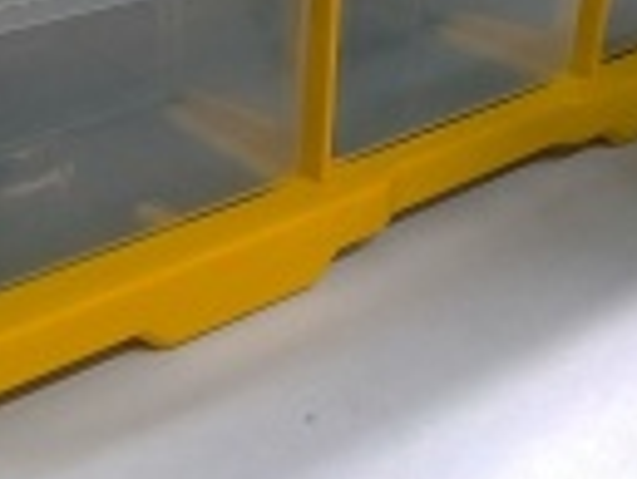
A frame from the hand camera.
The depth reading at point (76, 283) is 245 millimetres.
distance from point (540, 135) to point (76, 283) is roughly 169 millimetres
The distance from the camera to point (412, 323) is 286 millimetres.
